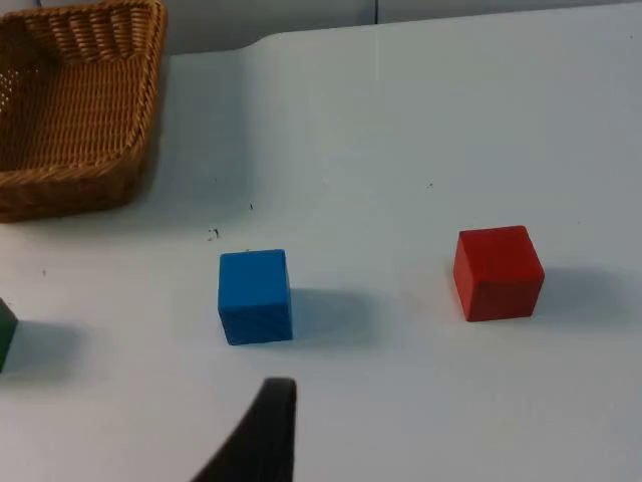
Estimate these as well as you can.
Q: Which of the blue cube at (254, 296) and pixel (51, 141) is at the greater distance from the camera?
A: Pixel (51, 141).
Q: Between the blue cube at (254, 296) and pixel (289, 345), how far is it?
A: 54 mm.
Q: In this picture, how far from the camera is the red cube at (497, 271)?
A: 432 mm.
